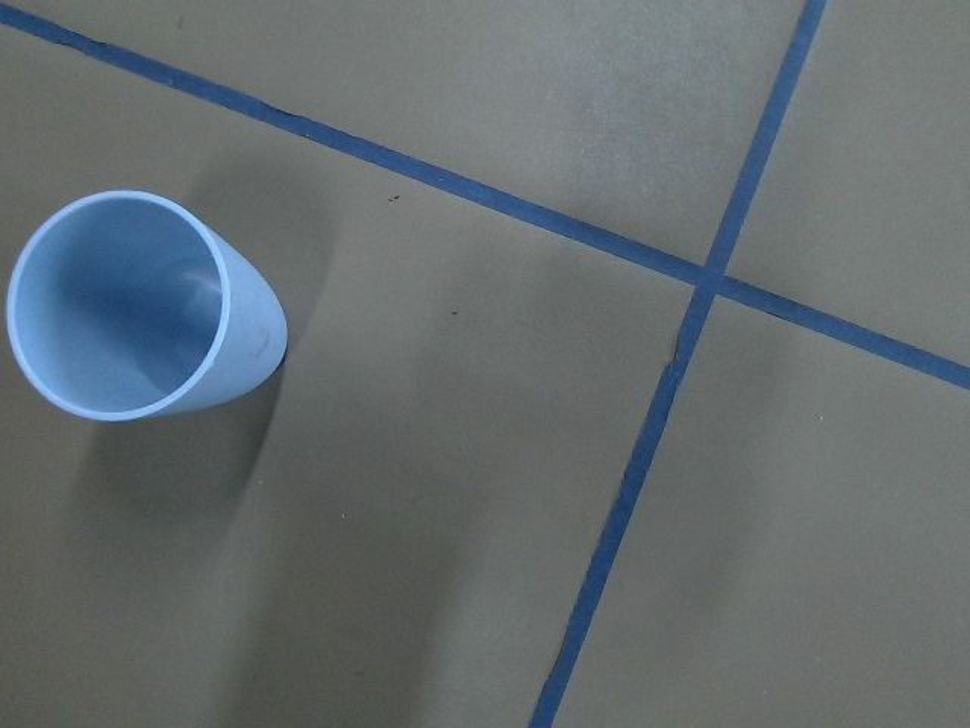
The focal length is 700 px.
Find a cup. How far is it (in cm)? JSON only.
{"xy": [140, 317], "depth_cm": 30.6}
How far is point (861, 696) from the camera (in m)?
0.323
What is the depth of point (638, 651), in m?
0.327
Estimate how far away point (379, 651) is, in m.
0.330
